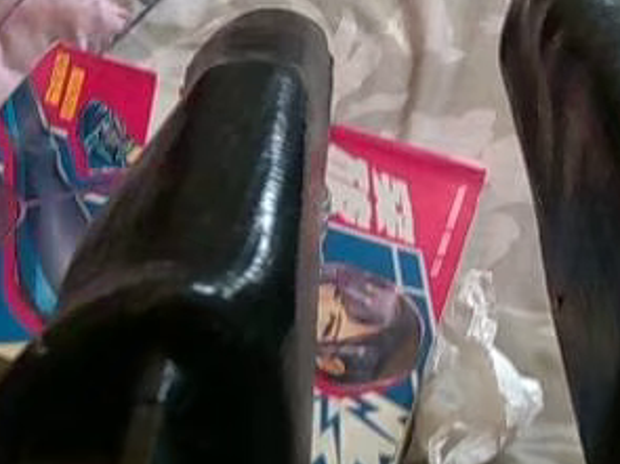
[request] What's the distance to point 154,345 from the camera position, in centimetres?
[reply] 7.6 cm.
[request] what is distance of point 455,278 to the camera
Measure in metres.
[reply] 0.331 m.
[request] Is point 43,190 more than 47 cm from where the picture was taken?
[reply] No.
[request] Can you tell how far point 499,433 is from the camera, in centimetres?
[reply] 28.7 cm.
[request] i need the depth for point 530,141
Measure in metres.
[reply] 0.096 m.
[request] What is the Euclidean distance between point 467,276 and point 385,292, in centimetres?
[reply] 3.4 cm.
